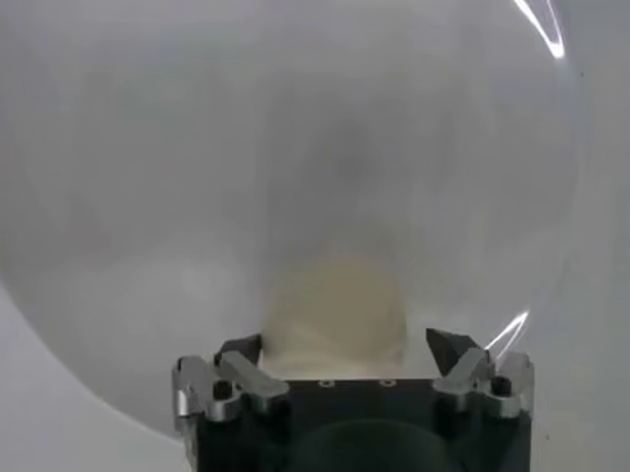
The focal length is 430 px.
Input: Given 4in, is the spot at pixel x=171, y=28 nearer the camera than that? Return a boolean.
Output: false
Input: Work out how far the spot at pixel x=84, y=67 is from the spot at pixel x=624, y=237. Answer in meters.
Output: About 0.36m apart.
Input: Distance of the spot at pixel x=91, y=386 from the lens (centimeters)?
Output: About 22cm.
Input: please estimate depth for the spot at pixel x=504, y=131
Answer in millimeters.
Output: Estimated at 257mm.
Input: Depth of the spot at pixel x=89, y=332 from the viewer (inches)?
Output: Roughly 9in from the viewpoint.
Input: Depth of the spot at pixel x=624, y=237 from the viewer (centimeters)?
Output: About 30cm.
